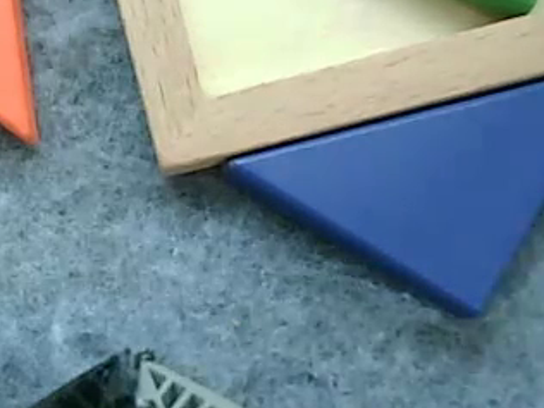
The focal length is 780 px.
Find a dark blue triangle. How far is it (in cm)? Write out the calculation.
Position in the image: (438, 191)
Edges: (420, 112), (472, 314)
Size in pixels = √((472 - 420)² + (314 - 112)²) = 209 px
Real size ≈ 3.3 cm
Depth = focal length × real size / size in pixels = 780 × 3.3 / 209 = 12.3 cm
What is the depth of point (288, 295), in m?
0.132
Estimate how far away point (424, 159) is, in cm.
12.4
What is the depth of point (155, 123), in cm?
12.6
